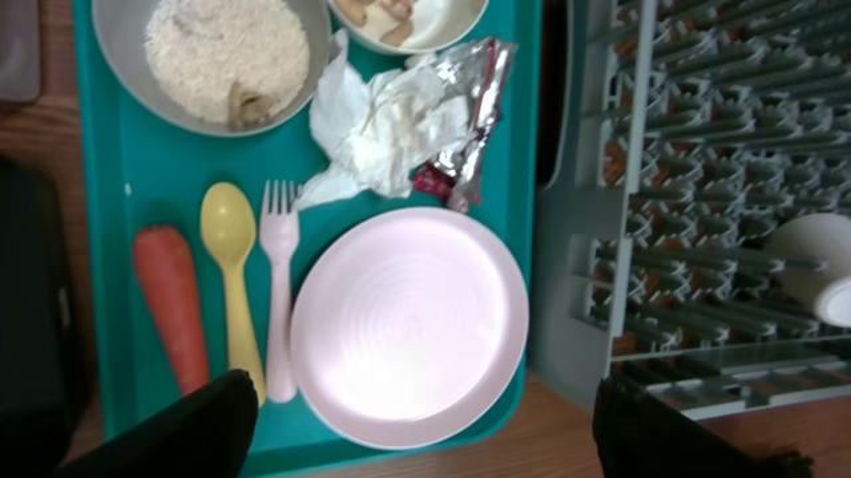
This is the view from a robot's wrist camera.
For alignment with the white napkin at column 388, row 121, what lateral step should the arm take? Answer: 2.5 centimetres left.
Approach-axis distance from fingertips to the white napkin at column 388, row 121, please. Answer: Approx. 22.2 centimetres.
